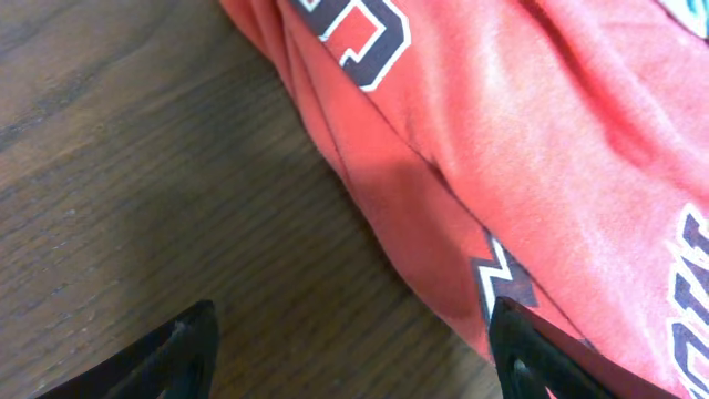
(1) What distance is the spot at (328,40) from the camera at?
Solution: 110 mm
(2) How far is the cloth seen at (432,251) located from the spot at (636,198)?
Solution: 65 mm
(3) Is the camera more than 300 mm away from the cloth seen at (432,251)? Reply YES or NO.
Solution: NO
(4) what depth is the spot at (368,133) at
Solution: 112 mm
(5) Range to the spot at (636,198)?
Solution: 110 mm
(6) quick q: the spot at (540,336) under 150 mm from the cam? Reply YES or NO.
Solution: YES
